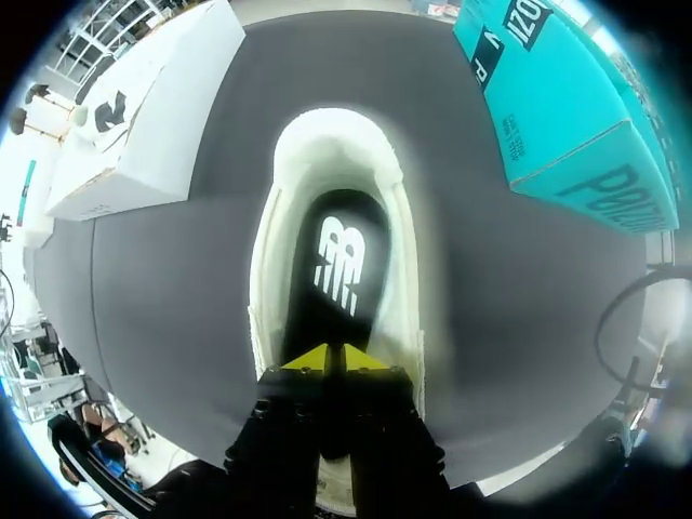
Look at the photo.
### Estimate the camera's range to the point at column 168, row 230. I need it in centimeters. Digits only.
19.7

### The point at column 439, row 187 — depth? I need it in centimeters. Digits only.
17.7

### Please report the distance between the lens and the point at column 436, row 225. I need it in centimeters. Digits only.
17.7

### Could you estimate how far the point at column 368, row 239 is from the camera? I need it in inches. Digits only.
5.4

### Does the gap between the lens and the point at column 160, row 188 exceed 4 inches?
yes

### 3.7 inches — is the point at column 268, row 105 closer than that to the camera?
no

